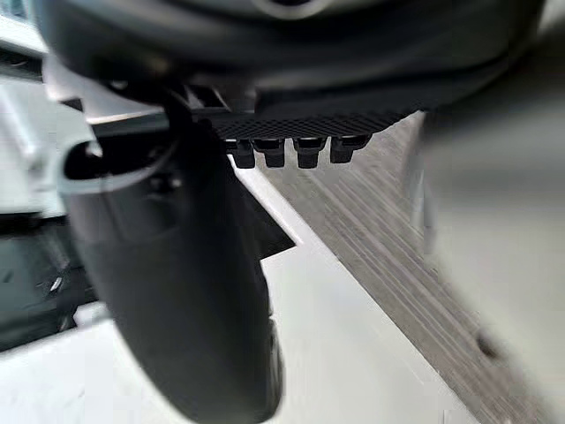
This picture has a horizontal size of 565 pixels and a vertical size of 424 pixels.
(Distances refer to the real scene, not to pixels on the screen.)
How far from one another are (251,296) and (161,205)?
32mm

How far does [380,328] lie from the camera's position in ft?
2.114

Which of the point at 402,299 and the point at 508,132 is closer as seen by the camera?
the point at 508,132

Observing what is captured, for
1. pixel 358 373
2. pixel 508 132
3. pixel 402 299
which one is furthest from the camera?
pixel 402 299

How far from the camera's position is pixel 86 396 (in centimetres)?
21.1

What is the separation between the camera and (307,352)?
0.423 meters

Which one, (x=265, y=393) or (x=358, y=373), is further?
(x=358, y=373)

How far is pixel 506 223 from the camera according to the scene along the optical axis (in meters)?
0.080

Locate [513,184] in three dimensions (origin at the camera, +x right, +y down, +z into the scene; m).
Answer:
(0.065, -0.009, 0.076)

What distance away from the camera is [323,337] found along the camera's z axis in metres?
0.473

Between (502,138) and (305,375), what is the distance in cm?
40.0

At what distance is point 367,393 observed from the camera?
45.0cm

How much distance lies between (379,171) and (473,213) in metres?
0.584

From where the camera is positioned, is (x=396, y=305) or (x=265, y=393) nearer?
(x=265, y=393)

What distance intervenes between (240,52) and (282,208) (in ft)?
2.354

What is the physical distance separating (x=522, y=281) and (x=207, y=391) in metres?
0.098

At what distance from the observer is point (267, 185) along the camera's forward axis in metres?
0.794

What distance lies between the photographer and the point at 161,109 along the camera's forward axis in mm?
50

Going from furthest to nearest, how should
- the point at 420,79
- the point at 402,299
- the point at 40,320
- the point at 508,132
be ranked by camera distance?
1. the point at 402,299
2. the point at 40,320
3. the point at 508,132
4. the point at 420,79

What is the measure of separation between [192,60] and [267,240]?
55.5 centimetres

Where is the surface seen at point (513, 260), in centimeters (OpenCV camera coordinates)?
(7.1, 1.4, 8.3)

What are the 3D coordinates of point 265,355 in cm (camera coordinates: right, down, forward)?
(-0.6, 3.9, 7.5)

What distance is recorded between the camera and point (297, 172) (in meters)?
0.741
